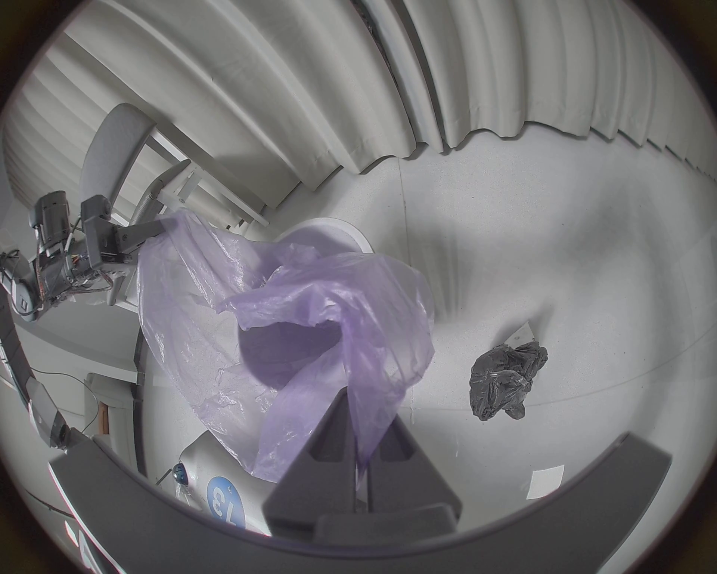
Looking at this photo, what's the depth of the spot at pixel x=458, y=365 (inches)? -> 12.3 inches
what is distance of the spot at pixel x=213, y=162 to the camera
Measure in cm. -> 53.0 centimeters
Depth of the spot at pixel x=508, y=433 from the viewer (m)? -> 0.225 meters
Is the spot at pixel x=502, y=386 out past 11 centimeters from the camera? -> yes
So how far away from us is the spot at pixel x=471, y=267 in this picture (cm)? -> 36.3 centimeters
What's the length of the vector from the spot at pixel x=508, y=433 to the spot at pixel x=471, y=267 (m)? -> 0.323 meters
